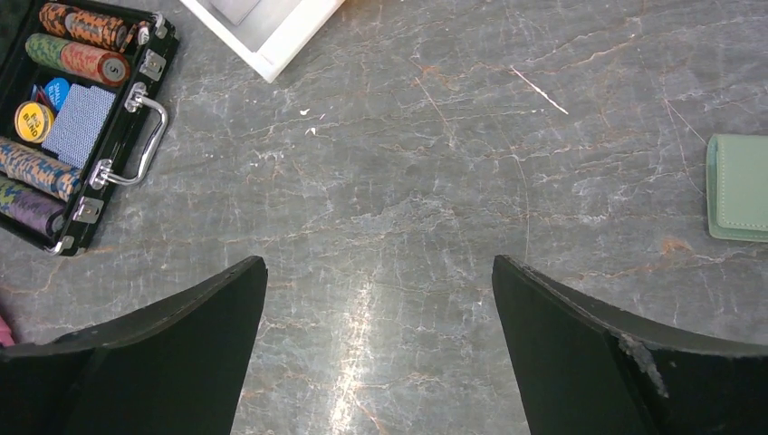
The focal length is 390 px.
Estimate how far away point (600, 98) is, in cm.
33.3
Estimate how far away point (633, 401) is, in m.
0.066
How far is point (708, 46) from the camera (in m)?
0.317
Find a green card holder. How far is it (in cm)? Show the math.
Position in the image: (737, 153)
Edge pixels: (736, 135), (736, 239)
Size in pixels = 239 − 135 = 104 px
Real size ≈ 7.6 cm
Distance = focal length × real size / size in pixels = 390 × 7.6 / 104 = 28.5 cm
